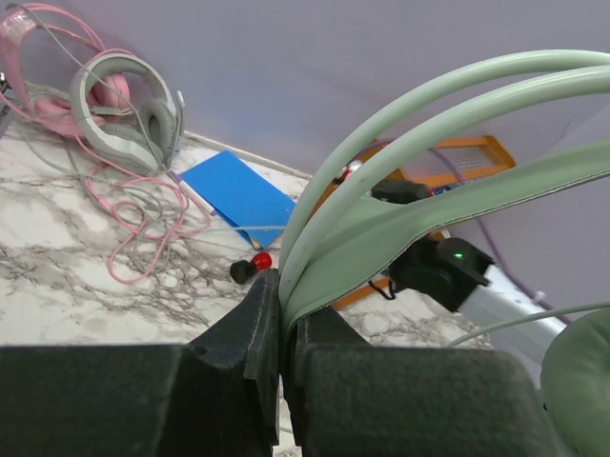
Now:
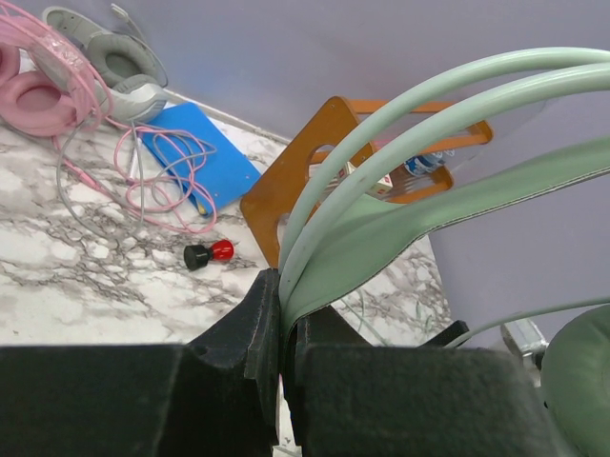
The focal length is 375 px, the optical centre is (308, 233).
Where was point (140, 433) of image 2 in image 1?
on the gripper
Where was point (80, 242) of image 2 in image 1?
[154, 273]
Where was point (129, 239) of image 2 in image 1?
[193, 270]
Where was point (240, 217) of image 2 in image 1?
hidden
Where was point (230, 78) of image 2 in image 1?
[272, 129]
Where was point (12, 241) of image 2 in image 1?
[102, 273]
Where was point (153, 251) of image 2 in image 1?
[214, 281]
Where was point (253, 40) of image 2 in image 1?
[292, 96]
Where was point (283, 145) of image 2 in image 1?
hidden
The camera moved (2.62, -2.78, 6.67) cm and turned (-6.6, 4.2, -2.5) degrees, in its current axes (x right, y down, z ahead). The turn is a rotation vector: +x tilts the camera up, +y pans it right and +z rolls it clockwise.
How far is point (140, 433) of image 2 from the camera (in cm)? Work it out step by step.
Match in image 1: it moves with the camera, so can't triangulate
Depth ≈ 2.9 cm
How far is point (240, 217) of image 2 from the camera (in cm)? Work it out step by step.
Match in image 1: hidden, so can't triangulate
Depth ≈ 70.9 cm
